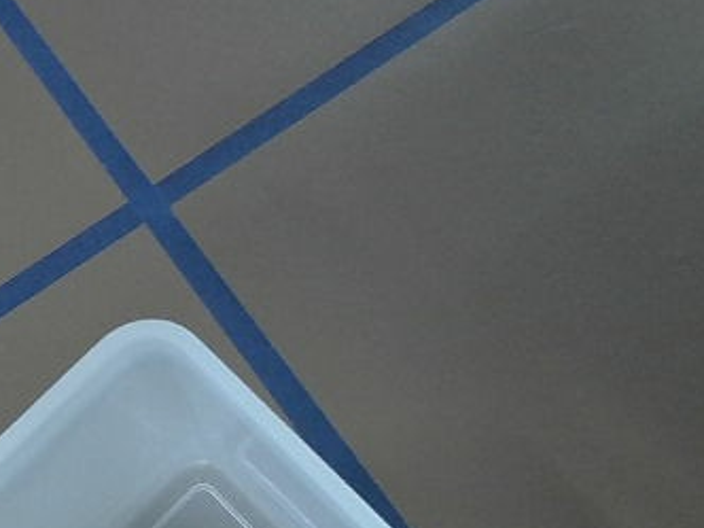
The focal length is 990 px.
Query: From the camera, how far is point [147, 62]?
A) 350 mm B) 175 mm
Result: A
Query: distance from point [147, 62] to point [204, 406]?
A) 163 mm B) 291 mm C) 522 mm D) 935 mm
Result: A
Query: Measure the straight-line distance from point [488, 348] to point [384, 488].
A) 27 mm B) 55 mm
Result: B
